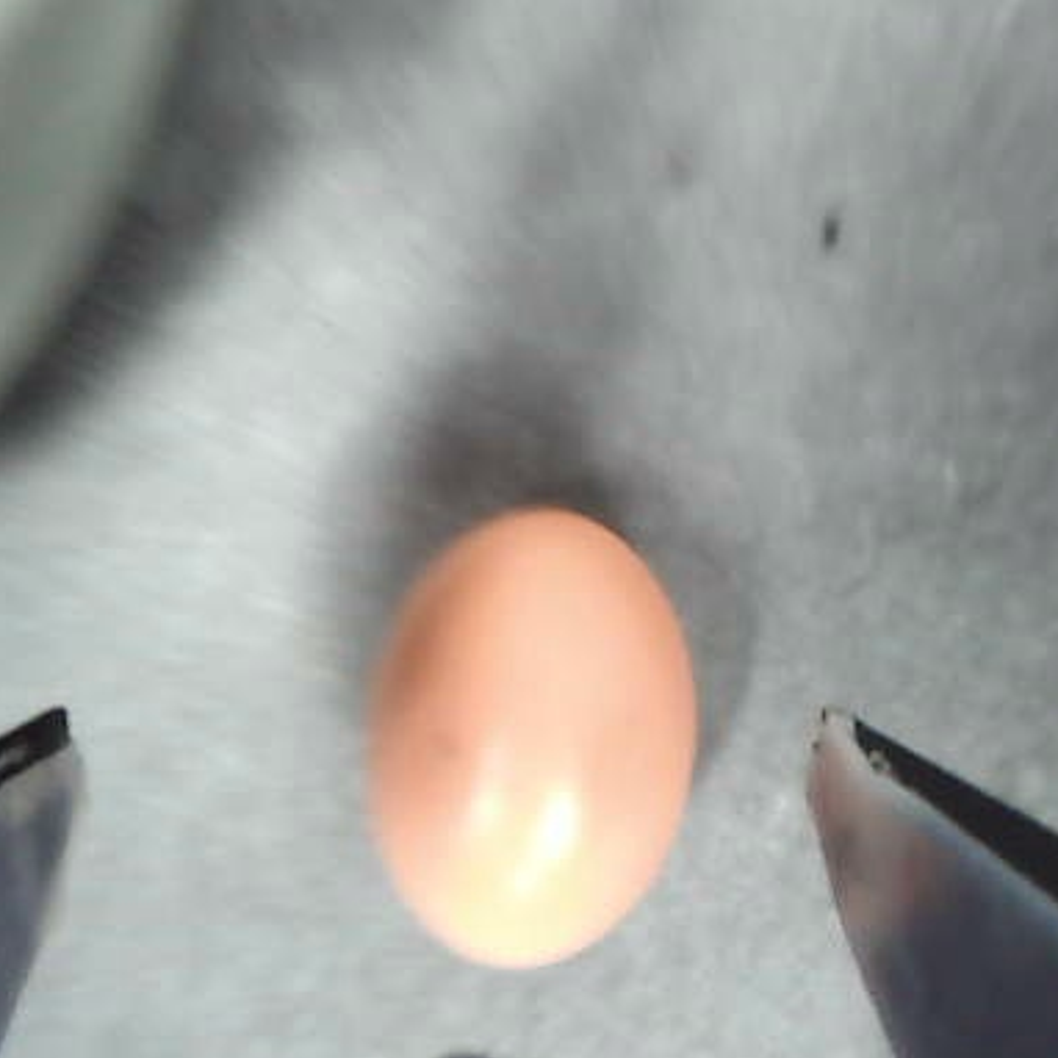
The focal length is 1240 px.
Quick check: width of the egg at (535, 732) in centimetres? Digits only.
4.3

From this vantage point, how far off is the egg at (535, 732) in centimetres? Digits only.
15.5

